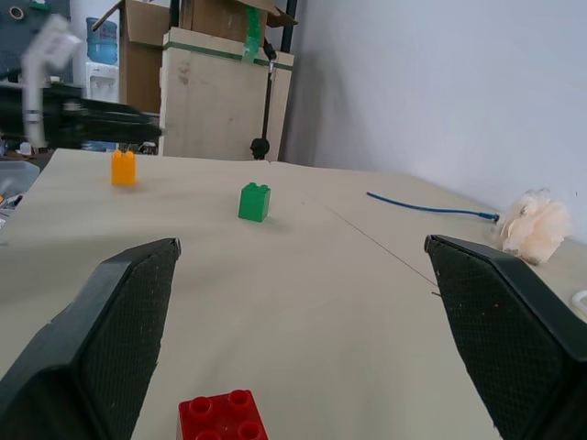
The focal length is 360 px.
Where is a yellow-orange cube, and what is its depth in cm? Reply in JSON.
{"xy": [122, 169], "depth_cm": 50.5}
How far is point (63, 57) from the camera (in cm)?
28.9
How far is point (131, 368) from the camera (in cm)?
7.1
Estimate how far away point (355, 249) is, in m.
0.427
